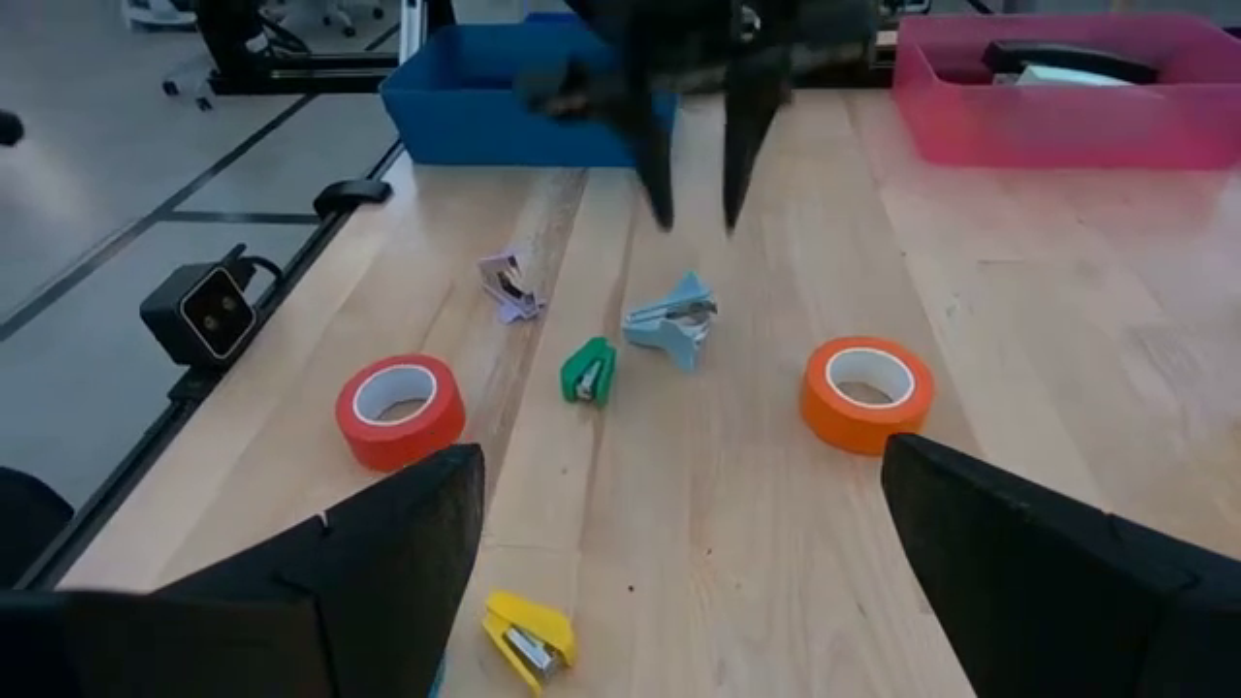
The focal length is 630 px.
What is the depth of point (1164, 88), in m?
0.457
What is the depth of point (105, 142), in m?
2.707
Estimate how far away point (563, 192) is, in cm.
51.4
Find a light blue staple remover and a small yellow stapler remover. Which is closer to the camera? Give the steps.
Light blue staple remover: pixel (666, 326), depth ≈ 35.1 cm
Small yellow stapler remover: pixel (528, 629), depth ≈ 23.7 cm
Comparison: 23.7 < 35.1
Answer: small yellow stapler remover
